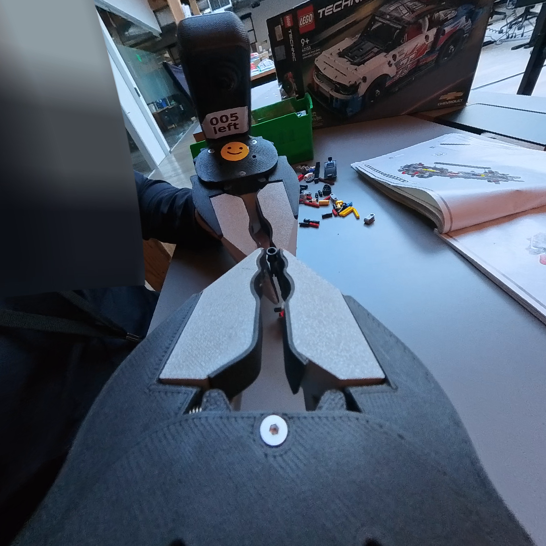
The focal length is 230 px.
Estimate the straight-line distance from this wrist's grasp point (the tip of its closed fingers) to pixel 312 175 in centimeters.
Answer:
37.0

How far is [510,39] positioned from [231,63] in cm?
609.3

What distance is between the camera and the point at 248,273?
109 mm

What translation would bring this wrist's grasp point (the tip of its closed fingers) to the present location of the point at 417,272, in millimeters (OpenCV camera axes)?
(152, 13, 86)

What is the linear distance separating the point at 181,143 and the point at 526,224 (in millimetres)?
5836

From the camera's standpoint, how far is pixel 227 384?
67 millimetres

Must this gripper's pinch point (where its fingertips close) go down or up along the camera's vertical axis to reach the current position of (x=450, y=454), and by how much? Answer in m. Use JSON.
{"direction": "down", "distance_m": 0.053}

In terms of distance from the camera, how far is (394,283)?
0.776ft

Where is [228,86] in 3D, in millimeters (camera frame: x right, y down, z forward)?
(-32, -133, 163)

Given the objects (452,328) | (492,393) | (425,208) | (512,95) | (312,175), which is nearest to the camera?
(492,393)

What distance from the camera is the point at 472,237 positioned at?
0.247m

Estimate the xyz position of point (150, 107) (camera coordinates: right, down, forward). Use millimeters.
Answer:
(-2543, -3437, 4770)

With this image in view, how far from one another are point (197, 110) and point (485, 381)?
289 millimetres

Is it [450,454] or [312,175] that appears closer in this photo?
[450,454]

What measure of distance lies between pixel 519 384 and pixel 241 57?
0.926 feet

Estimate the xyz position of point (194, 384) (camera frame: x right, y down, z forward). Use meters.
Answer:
(-0.022, 0.031, 0.063)

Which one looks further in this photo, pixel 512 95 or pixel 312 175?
pixel 512 95

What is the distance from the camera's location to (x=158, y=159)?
4.331m

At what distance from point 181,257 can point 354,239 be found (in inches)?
10.66

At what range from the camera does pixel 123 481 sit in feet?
0.139

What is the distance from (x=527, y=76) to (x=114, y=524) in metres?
2.837

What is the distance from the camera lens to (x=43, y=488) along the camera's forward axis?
0.225m

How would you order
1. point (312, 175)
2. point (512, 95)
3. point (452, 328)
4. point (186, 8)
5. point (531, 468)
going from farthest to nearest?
point (186, 8) → point (512, 95) → point (312, 175) → point (452, 328) → point (531, 468)

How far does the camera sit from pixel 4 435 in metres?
0.199

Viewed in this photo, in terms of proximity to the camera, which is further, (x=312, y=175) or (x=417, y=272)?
(x=312, y=175)

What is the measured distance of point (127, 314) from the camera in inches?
12.73

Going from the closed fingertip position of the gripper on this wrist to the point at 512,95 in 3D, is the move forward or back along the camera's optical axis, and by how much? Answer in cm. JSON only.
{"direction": "forward", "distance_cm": 34.6}
